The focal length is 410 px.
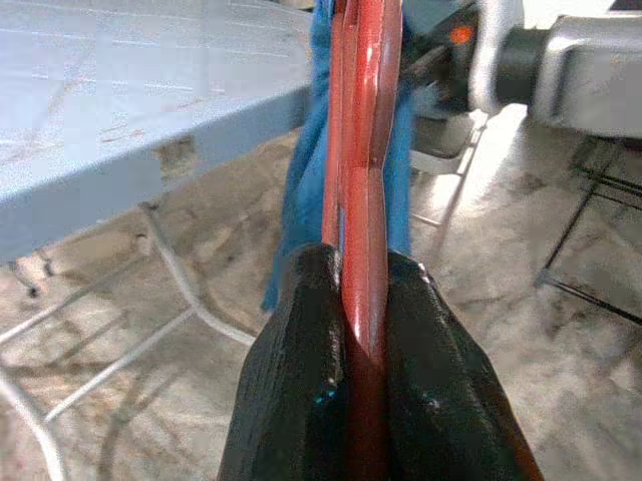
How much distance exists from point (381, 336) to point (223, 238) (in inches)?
49.14

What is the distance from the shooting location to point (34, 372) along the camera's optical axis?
0.898 meters

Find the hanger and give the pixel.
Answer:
(363, 150)

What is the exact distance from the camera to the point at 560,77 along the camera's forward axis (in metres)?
0.240

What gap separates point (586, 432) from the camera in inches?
37.23

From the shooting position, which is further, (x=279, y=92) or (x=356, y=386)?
(x=279, y=92)

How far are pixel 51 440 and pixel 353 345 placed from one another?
86.5cm

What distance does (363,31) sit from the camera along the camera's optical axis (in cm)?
7.9

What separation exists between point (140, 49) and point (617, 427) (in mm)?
1213

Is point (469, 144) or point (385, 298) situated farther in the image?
point (469, 144)

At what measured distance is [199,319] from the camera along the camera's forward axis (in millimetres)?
1048

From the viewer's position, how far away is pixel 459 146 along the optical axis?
101.1cm

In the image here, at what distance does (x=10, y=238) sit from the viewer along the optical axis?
8.81 inches

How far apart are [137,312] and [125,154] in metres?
0.881

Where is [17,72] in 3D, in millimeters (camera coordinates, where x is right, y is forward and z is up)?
(-263, 348, 141)

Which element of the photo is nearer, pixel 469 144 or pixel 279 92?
pixel 279 92

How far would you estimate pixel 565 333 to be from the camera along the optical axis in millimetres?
1157

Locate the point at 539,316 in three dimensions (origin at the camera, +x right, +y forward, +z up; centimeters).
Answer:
(62.0, 119.4, -22.7)
